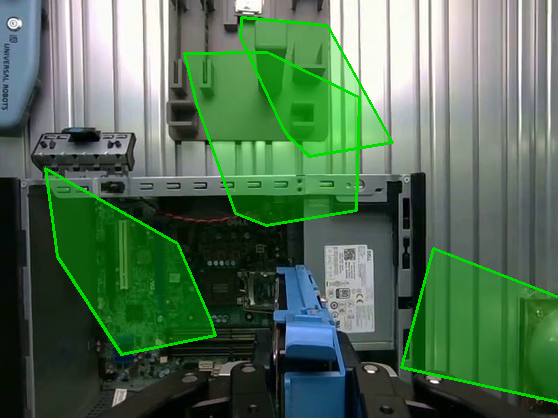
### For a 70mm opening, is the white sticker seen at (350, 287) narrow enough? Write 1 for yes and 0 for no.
1

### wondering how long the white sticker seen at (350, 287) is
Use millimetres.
Tip to tip, the white sticker seen at (350, 287) measures about 77mm.

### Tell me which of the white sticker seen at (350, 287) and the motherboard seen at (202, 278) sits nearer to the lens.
For the white sticker seen at (350, 287) versus the motherboard seen at (202, 278), closer to the camera is the white sticker.

